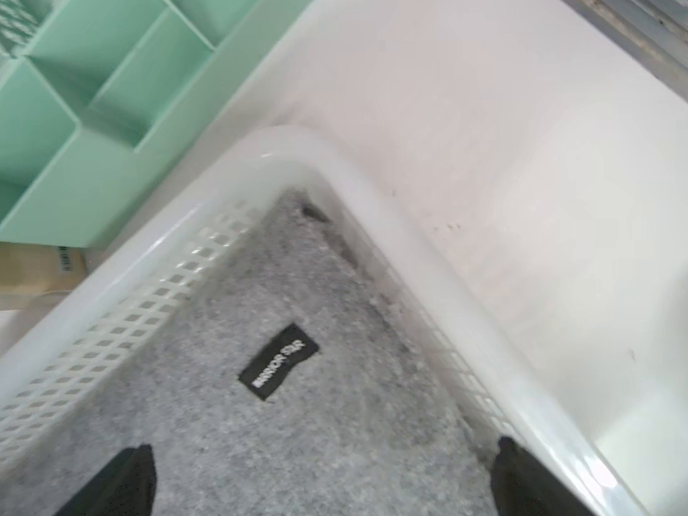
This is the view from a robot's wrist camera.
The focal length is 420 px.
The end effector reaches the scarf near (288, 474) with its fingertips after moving 0.016 m left, 0.099 m down and 0.068 m forward.
